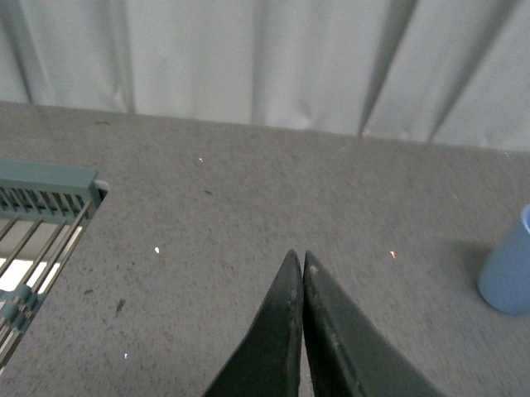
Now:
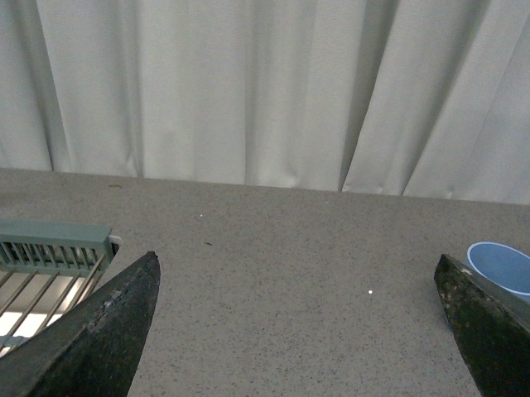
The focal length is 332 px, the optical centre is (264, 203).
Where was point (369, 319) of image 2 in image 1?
[391, 285]
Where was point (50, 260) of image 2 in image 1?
[32, 206]
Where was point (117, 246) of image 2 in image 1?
[104, 192]
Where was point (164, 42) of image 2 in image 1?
out of view
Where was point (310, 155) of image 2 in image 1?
[328, 91]
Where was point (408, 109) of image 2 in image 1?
[453, 35]
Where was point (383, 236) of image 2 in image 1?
[408, 189]
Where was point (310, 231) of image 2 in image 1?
[324, 181]
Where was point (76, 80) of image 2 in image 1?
out of view
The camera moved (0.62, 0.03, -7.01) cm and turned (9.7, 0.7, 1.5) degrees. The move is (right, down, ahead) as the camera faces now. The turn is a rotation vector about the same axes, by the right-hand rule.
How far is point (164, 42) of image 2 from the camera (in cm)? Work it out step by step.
In image 1: out of view, so can't triangulate
Depth ≈ 52.5 cm
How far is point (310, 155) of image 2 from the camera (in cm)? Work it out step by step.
In image 1: (328, 91)
Lens distortion: small
Corrected for the turn = (328, 91) rotated by (-9.7, -0.7, -1.5) degrees = (319, 149)
Parallax in x = 319 − 310 = 9 px, too small to triangulate
Depth ≈ 62.1 cm
